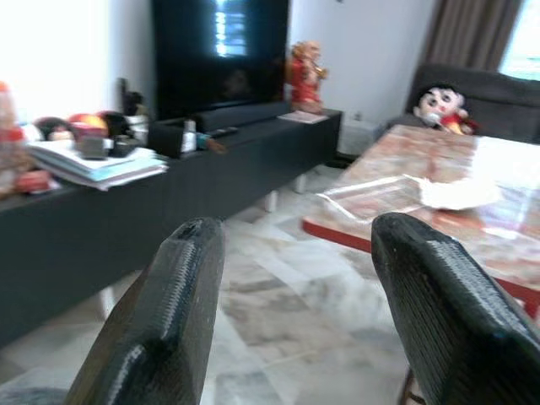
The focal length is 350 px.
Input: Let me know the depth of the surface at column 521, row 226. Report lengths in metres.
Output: 0.497 metres.
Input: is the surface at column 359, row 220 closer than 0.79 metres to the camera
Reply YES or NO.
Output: YES.
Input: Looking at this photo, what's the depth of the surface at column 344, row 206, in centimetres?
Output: 51.4 centimetres.
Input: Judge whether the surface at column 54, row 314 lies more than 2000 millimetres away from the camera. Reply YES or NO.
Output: NO.
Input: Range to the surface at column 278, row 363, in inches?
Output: 42.8 inches.
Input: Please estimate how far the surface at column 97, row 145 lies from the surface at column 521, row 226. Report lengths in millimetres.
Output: 962 millimetres.
